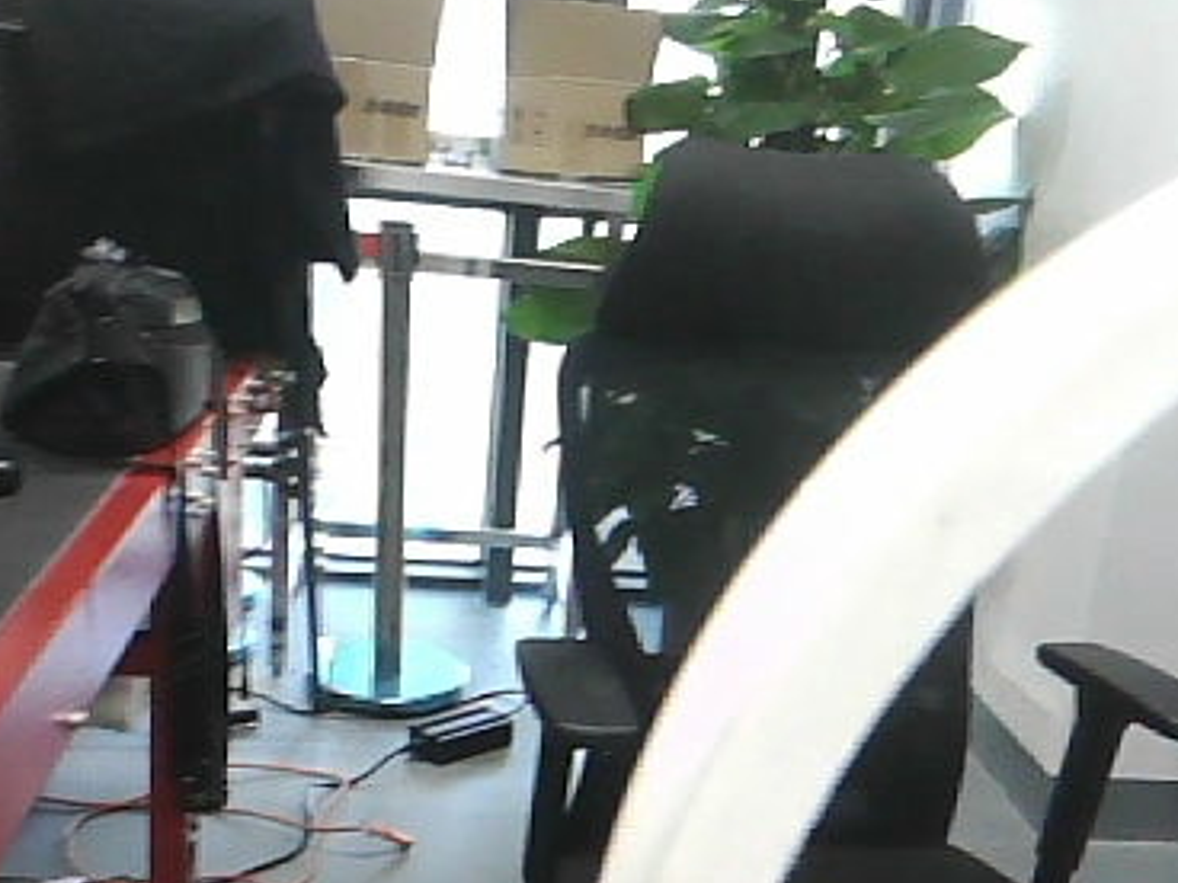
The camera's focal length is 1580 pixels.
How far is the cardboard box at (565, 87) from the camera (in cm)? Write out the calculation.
Actual size ≈ 19.7 cm
Edge pixels: (509, 85), (628, 91)
Size in the image = √((628 − 509)² + (91 − 85)²) = 119 px
Distance = focal length × actual size ÷ size in the image = 1580 × 19.7 ÷ 119 = 261.6 cm
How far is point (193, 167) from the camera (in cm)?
179.0
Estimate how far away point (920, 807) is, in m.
1.72
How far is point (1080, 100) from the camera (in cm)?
255.8
